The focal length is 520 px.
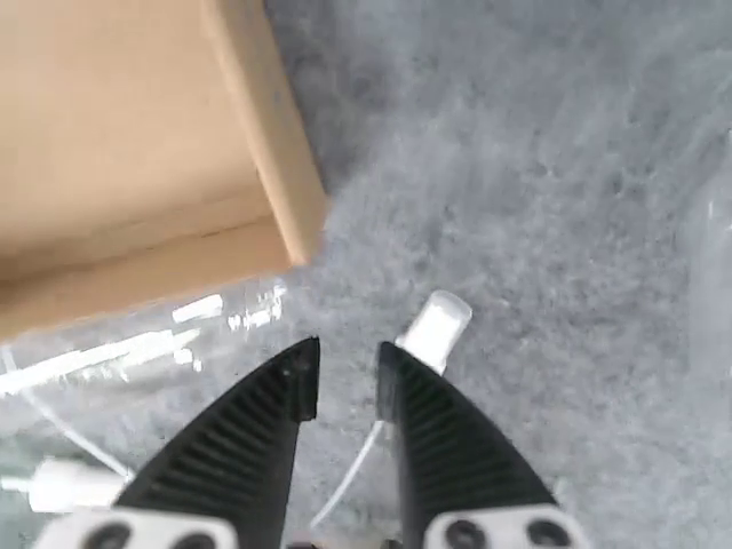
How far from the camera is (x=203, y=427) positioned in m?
0.10

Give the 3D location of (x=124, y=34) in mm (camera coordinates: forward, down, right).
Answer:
(171, -78, -78)

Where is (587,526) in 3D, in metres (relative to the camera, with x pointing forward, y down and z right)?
(0.263, 0.129, 0.114)

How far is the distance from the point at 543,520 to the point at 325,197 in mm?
136

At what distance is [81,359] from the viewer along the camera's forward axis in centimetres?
23.8

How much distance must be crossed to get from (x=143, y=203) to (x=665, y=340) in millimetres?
214

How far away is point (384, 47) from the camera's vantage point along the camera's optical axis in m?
0.17

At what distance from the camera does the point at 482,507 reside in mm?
81

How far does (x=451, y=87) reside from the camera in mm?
174

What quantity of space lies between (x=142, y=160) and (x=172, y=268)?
0.140 feet

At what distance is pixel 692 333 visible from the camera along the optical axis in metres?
0.21

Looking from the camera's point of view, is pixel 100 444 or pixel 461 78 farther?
pixel 100 444

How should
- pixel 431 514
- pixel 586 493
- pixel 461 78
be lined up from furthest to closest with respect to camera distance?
pixel 586 493 → pixel 461 78 → pixel 431 514

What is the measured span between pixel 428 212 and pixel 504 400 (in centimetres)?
9.6

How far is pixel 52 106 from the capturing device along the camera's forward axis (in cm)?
18.5

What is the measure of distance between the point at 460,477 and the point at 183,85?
15.5cm

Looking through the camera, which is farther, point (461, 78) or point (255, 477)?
point (461, 78)

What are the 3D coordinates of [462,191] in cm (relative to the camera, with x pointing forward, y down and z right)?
(19.0, -3.0, 3.7)

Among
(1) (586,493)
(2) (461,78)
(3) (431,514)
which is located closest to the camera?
(3) (431,514)

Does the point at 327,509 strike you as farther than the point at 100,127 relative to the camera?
Yes

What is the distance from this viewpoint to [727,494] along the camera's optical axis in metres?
0.25

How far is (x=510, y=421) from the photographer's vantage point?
23.7cm

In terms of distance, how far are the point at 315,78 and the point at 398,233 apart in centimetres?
6.3
